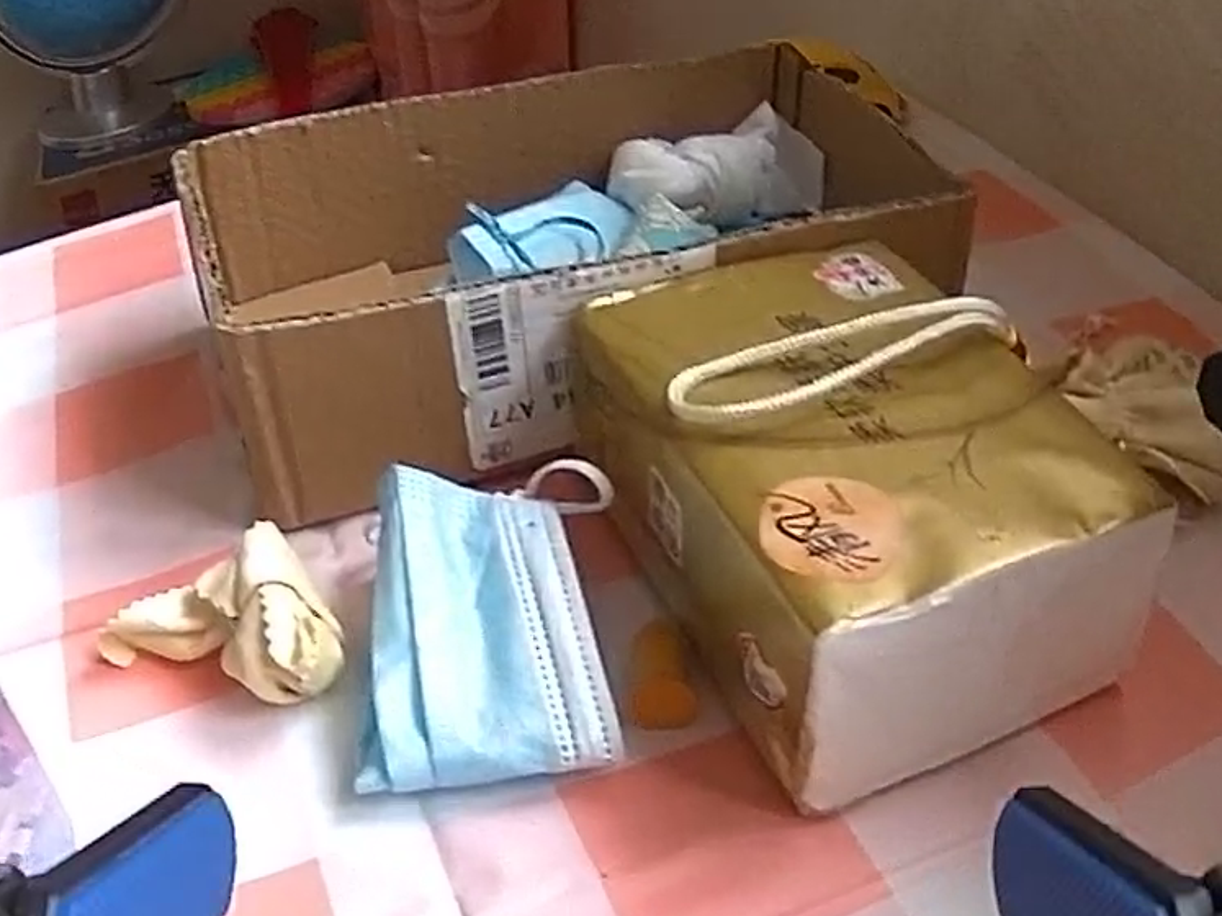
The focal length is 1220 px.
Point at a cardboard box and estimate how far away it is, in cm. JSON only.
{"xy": [350, 367], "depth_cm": 30.8}
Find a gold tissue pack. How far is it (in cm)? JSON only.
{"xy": [905, 566], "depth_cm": 23.6}
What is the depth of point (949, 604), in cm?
23.3
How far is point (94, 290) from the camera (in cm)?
45.5
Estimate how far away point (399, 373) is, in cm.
31.6
